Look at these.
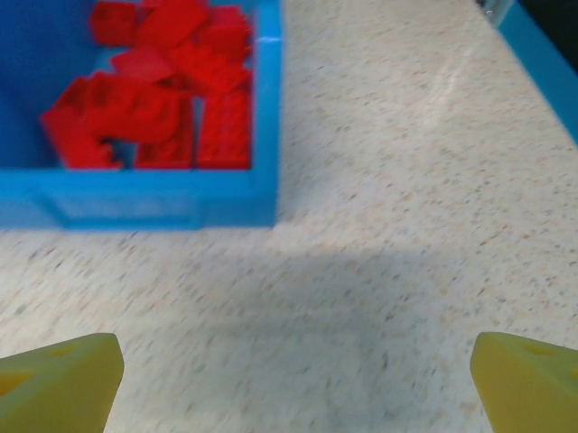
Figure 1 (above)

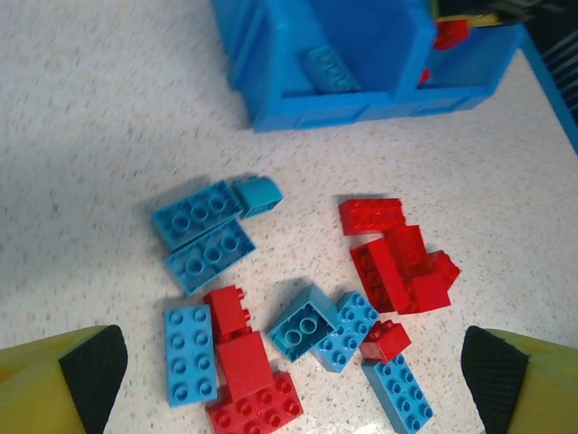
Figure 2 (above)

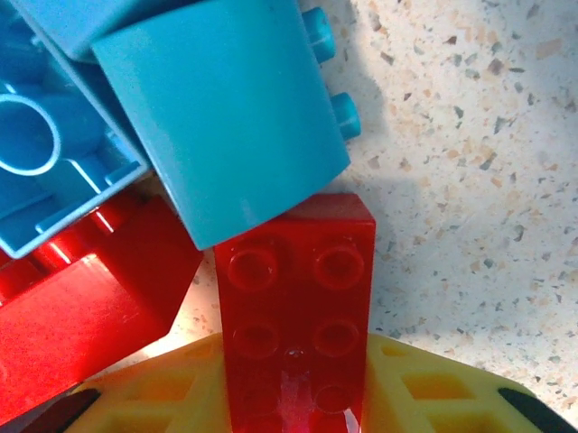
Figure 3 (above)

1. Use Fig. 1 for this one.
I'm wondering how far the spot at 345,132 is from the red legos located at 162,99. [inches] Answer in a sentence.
As the crow flies, the red legos located at 162,99 to the spot at 345,132 is 5.3in.
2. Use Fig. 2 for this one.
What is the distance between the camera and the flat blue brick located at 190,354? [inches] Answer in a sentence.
The flat blue brick located at 190,354 lies at roughly 9.5in from the camera.
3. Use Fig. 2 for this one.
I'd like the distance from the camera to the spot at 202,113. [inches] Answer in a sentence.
The camera depth at the spot at 202,113 is 12.9in.
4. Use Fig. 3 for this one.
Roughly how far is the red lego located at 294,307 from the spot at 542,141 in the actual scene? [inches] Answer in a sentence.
Measured in 3D, the distance from the red lego located at 294,307 to the spot at 542,141 is 2.8in.
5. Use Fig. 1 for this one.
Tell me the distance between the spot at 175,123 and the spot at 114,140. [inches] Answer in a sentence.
The vector from the spot at 175,123 to the spot at 114,140 has a length of 1.7in.
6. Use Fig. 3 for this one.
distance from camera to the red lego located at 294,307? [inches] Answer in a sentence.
Measured from the camera, the red lego located at 294,307 is 2.7in away.
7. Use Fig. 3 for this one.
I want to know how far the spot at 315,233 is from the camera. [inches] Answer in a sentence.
From the look of it, the spot at 315,233 is 2.6in from the camera.
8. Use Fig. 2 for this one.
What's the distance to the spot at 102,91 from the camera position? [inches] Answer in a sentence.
In camera coordinates, the spot at 102,91 has a depth of 11.7in.
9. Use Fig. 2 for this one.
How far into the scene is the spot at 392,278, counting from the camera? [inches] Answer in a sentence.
The spot at 392,278 has a depth from the camera of 12.3in.
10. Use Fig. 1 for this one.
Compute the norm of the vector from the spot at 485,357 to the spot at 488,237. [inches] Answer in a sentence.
Measured point to point, the spot at 485,357 and the spot at 488,237 are 6.7in apart.
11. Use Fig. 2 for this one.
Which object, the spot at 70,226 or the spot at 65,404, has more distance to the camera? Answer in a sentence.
Of the spot at 70,226 and the spot at 65,404, the one farther from the camera is the spot at 70,226.
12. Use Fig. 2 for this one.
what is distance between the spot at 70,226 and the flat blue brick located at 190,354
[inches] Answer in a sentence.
The spot at 70,226 and the flat blue brick located at 190,354 are 5.1in apart.
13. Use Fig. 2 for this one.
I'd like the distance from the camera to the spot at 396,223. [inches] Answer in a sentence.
From where the picture was taken, the spot at 396,223 is about 13.6in away.
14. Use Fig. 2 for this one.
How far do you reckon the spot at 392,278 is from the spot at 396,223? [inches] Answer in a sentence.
A straight line from the spot at 392,278 to the spot at 396,223 would be 2.4in long.
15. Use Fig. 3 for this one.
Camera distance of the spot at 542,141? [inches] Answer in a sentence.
The spot at 542,141 lies at roughly 3.2in from the camera.
